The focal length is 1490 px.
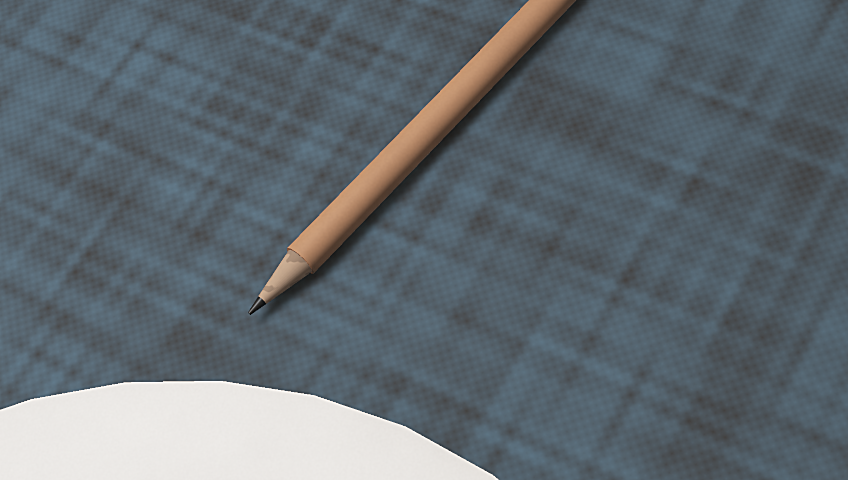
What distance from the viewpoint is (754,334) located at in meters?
0.327

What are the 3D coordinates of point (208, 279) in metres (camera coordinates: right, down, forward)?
(-0.052, 0.009, 0.358)

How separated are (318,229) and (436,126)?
0.128ft

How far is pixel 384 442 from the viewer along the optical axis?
314 millimetres

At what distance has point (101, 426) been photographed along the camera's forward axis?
1.074ft

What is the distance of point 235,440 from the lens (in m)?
0.321

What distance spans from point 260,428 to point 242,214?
0.066m

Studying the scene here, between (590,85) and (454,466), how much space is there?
0.110 m

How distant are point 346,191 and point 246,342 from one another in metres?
0.043

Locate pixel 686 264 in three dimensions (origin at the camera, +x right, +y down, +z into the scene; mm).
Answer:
(60, 6, 339)

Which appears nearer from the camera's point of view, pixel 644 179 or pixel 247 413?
pixel 247 413

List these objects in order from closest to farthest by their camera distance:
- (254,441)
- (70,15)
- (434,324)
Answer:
(254,441) → (434,324) → (70,15)

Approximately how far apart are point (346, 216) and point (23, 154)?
0.095 meters

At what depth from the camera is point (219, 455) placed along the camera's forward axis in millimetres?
320

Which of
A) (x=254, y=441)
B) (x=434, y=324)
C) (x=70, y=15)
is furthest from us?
(x=70, y=15)

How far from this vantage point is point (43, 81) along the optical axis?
15.71 inches

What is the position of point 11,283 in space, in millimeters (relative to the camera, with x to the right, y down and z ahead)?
(-102, 11, 367)

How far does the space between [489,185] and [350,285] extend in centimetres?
4.1

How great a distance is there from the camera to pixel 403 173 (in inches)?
14.10

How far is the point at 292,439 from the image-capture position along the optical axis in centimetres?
31.8

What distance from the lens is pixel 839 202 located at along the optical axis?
0.340m

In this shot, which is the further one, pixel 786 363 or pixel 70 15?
pixel 70 15
